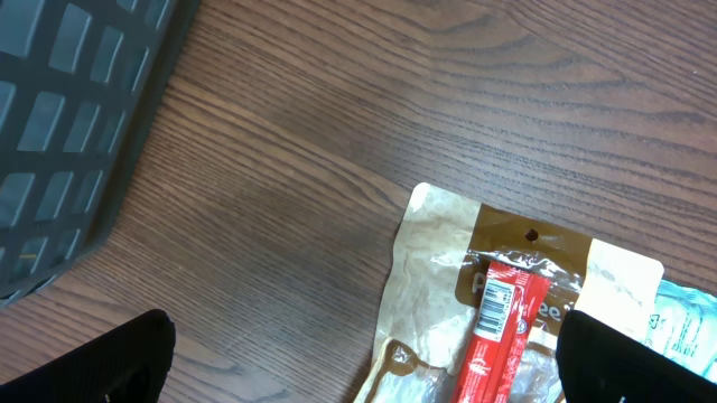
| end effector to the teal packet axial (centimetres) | 9.3 |
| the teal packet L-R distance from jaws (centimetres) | right by 19.5 |
